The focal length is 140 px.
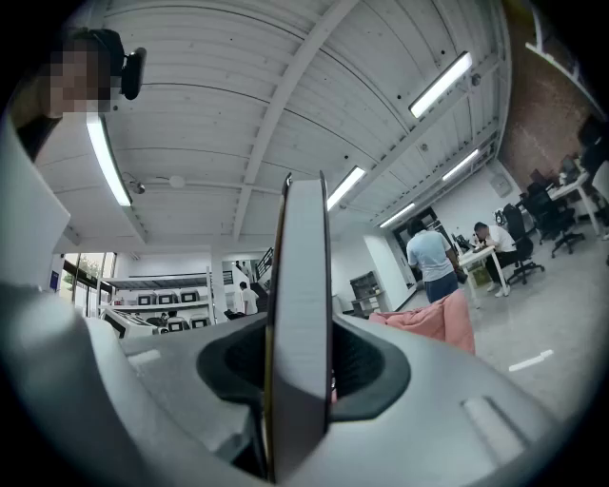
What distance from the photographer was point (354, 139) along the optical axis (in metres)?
1.785

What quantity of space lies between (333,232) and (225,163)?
3678 millimetres

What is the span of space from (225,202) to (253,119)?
142.1cm

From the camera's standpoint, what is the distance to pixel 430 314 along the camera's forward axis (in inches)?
23.74

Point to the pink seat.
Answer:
[433, 320]

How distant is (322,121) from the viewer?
1.457 metres

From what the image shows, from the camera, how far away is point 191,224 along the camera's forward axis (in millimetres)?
2385

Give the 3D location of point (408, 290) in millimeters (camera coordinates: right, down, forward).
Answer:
(3573, 1527, 4131)

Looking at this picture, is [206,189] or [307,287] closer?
[307,287]

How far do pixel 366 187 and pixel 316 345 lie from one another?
311.2 cm

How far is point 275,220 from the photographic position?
10.323 feet

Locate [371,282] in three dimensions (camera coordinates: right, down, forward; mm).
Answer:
(1898, 1043, 3732)

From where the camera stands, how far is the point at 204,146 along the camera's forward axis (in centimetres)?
129.6

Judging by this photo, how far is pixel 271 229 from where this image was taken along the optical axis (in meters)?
3.447

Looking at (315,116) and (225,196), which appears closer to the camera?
(315,116)

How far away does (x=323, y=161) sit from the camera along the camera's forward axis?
6.727ft

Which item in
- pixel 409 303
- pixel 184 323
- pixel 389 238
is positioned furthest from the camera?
pixel 389 238

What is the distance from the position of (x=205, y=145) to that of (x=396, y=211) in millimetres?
4792
